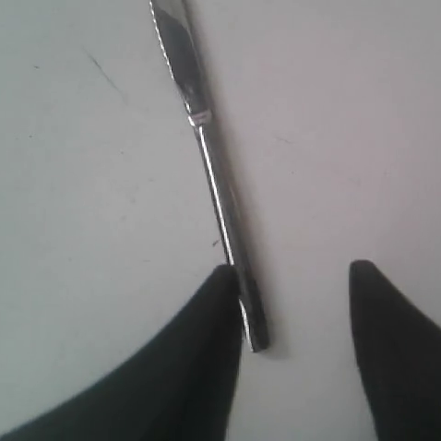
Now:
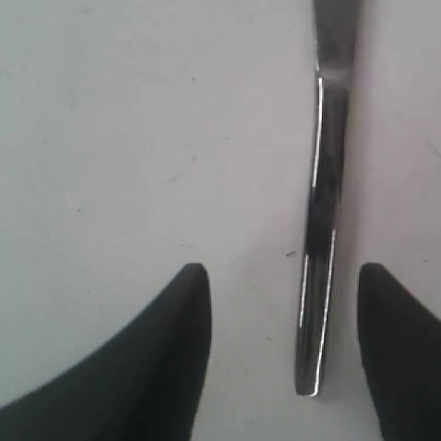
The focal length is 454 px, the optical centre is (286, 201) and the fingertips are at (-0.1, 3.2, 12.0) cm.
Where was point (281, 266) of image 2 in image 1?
[210, 254]
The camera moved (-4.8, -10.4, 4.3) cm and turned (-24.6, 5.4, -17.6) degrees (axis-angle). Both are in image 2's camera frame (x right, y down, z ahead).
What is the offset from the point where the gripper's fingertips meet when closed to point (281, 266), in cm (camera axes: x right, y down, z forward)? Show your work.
In image 1: (210, 254)
Lens distortion: small
Without the rotation = (210, 254) rotated by (24.6, -5.4, 17.6) degrees = (178, 21)
Shift in y = 21 − 266 = -245 px
Pixels from centre = 21 − 201 = -180 px
Depth = (focal length × move down − pixels from centre × move ahead) / shift = (454 × (-10.4) − (-180) × 4.3) / (-245) = (-4721.6 − (-774)) / (-245) = -3947.6 / (-245) = 16.1 cm
Right of the camera = (x − centre x) × depth / focal length = (281 − 286) × 16.1 / 454 = -0.2 cm
Down from the camera = (y − centre y) × depth / focal length = (266 − 201) × 16.1 / 454 = 2.3 cm
From the fingertips = (right, down, depth) − fingertips = (-0.2, 2.3, 16.1) − (-0.1, 3.2, 12.0) = (-0.1, -0.9, 4.1) cm
Between the fingers? no
